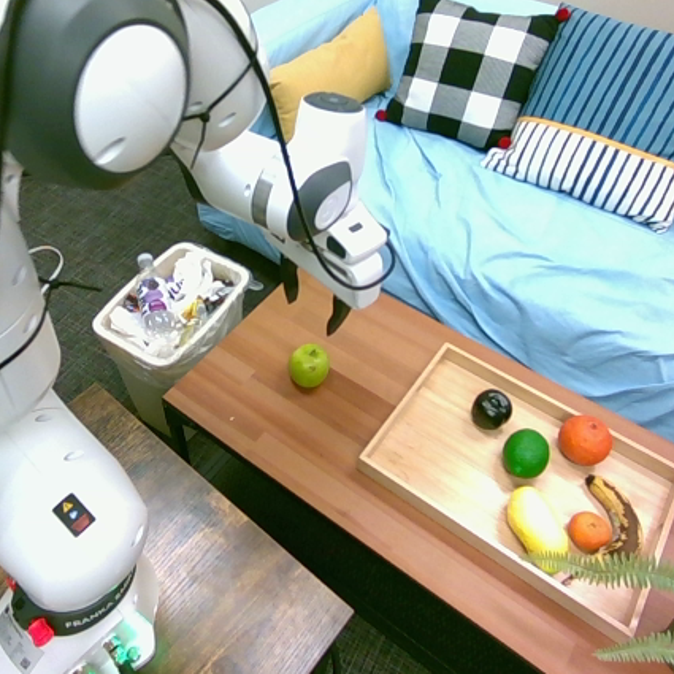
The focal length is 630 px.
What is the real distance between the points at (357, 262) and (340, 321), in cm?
14.4
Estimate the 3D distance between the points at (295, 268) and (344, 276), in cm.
12.8
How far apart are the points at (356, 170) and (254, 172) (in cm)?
13.4
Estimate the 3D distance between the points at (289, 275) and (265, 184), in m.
0.278
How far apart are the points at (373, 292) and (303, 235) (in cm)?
16.9
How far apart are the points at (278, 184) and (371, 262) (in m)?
0.189
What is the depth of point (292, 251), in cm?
88.7
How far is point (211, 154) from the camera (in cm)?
69.4
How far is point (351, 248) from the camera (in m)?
0.766
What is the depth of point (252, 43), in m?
0.467
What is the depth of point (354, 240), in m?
0.772
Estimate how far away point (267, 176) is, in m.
0.676
